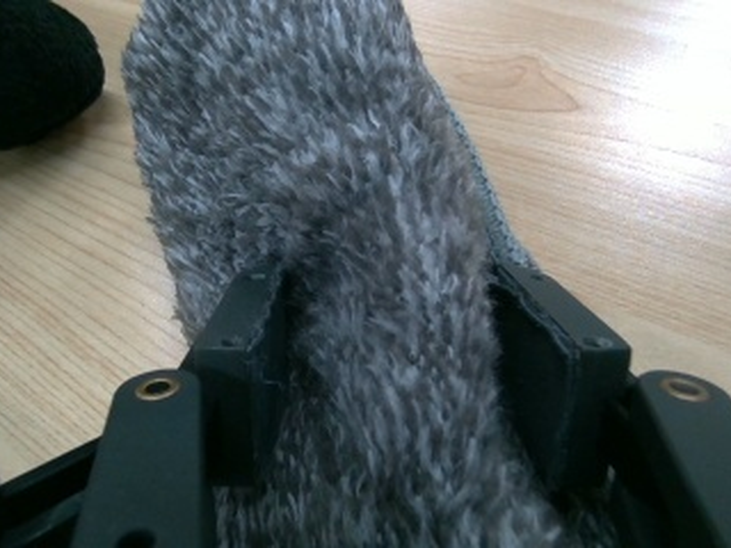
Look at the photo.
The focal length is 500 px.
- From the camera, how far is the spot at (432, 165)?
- It's roughly 8.7 cm from the lens.
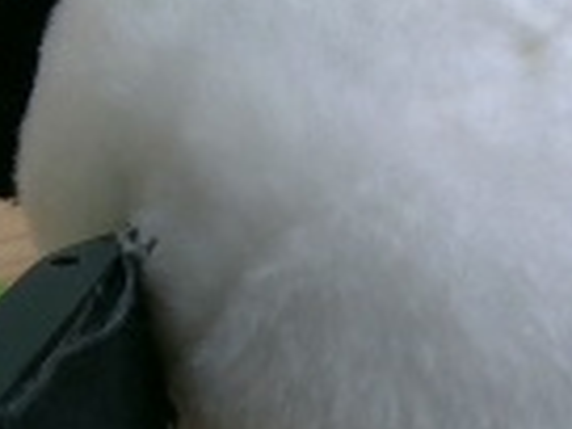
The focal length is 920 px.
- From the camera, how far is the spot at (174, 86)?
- It's roughly 10.1 cm from the lens.
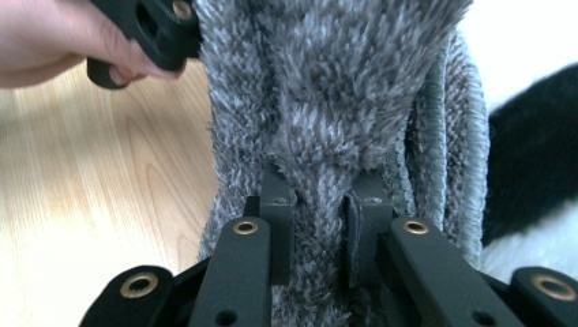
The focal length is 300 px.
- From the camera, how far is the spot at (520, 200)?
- It's roughly 16.8 cm from the lens.
